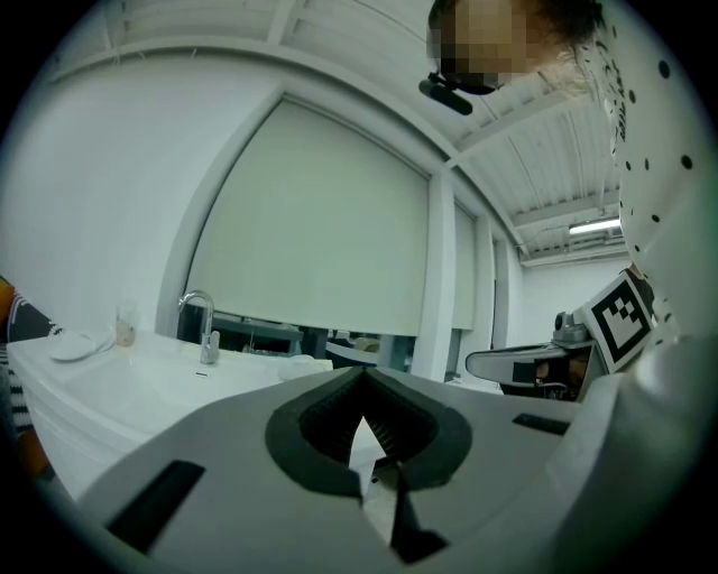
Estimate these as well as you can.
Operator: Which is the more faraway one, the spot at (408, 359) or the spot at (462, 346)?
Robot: the spot at (462, 346)
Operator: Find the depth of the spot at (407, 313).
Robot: about 4.2 feet
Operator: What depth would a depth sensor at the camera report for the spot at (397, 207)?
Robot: about 4.2 feet
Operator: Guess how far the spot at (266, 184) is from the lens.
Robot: about 2.6 feet
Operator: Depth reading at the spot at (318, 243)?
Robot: about 3.1 feet
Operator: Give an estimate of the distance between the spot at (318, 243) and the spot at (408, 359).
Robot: about 4.7 feet
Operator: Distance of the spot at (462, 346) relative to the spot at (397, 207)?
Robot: about 6.1 feet
